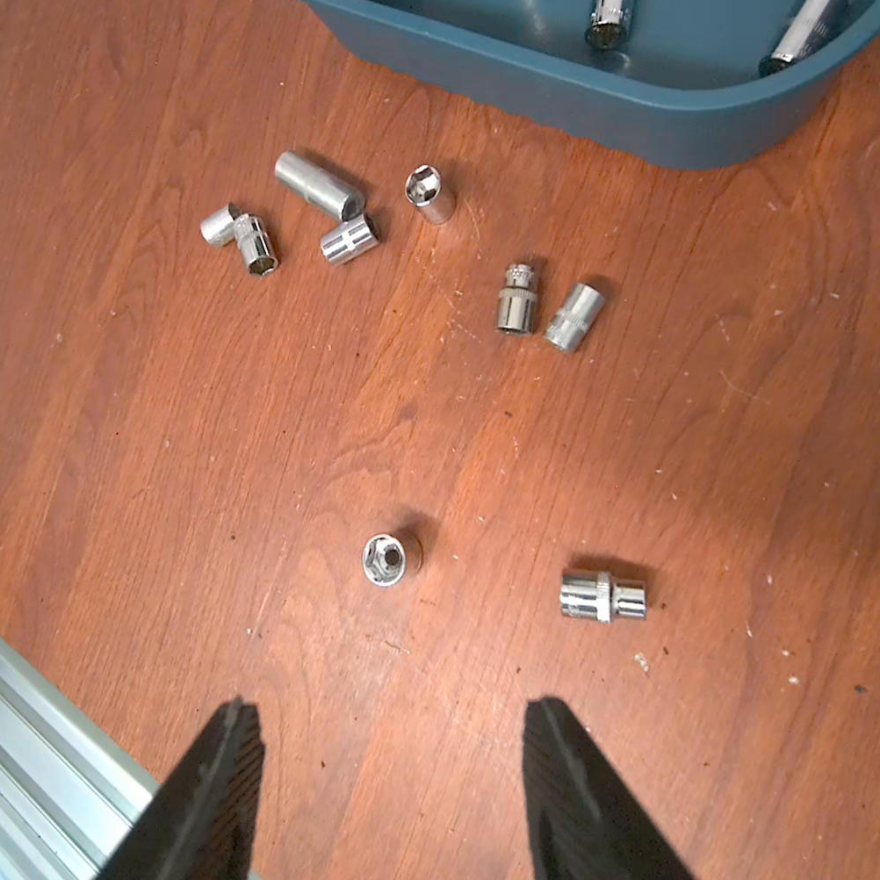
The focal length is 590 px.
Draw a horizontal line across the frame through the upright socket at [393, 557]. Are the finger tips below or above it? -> below
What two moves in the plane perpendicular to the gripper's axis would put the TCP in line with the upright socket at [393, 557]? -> 0.2 inches left, 3.0 inches down
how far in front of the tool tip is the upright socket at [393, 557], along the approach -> 5.2 inches
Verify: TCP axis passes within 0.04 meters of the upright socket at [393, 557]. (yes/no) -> no
